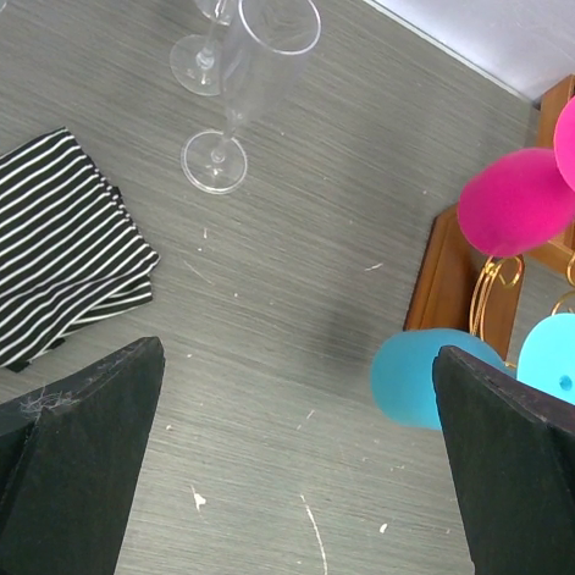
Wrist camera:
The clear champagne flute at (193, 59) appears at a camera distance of 49.3 cm.
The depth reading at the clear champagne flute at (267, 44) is 28.4 cm.
